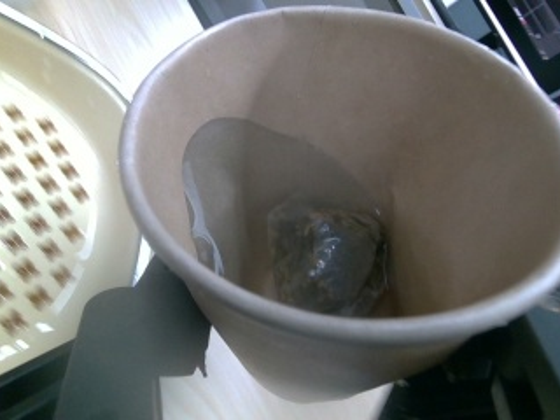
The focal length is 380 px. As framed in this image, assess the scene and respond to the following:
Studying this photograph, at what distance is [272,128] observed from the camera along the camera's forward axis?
0.355 ft

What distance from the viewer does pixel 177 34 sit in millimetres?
418

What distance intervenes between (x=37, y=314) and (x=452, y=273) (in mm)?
135

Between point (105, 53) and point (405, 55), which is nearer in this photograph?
point (405, 55)

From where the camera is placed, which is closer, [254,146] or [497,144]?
[497,144]

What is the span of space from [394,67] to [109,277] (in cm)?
12.4

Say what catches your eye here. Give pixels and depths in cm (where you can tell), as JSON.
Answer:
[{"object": "wet dark tea bag", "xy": [328, 258]}, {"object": "cup", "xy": [429, 158], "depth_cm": 9.5}]

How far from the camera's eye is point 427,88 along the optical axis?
0.089m

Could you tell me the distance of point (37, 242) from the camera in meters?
0.142

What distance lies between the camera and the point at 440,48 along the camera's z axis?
0.084m

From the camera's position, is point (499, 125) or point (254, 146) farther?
point (254, 146)

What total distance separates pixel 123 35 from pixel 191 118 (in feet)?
1.115

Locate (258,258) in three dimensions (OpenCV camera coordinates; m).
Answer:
(-0.008, 0.018, 0.143)

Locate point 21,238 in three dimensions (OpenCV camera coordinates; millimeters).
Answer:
(-96, 11, 139)

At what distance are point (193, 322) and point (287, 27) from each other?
0.068m

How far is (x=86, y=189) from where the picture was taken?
6.44 inches

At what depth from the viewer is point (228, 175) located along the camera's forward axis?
106mm

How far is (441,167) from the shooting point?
0.303 feet
